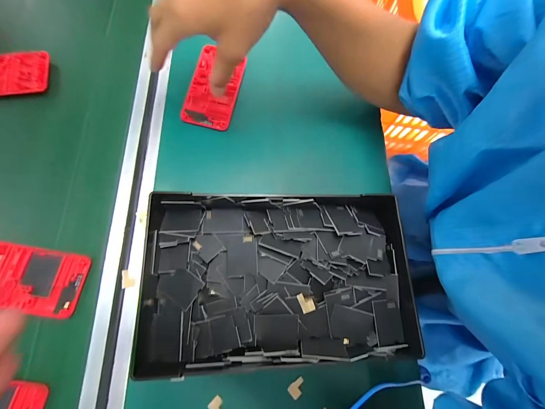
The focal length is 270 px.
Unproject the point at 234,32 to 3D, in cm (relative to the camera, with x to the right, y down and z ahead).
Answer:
(-3.3, -15.1, 23.8)

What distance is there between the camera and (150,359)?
0.803ft

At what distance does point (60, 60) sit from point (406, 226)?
4.114 ft

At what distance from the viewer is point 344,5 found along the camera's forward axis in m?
0.248

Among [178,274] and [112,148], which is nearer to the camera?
[178,274]

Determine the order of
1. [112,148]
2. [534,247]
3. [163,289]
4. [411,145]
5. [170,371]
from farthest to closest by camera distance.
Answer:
1. [112,148]
2. [411,145]
3. [163,289]
4. [170,371]
5. [534,247]

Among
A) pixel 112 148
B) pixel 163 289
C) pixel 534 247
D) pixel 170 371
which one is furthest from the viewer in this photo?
pixel 112 148

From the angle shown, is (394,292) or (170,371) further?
(394,292)

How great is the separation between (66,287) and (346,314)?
0.283m

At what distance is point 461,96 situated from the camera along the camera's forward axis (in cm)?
24.6

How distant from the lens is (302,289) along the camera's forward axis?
10.41 inches

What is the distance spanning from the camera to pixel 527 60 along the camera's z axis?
17.4 cm

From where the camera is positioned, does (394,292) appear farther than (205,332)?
Yes

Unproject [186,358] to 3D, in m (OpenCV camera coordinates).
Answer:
(-0.078, 0.139, 0.245)

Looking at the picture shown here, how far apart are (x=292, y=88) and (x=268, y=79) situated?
0.123 ft

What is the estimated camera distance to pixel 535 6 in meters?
0.190

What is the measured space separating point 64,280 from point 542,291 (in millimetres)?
407

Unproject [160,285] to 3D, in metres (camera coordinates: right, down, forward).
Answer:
(-0.113, 0.082, 0.274)

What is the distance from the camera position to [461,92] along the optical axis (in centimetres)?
24.4

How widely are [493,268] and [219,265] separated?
245 mm

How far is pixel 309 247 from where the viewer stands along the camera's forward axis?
0.927ft

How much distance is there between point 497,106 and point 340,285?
0.196 m

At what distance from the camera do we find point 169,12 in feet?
0.780
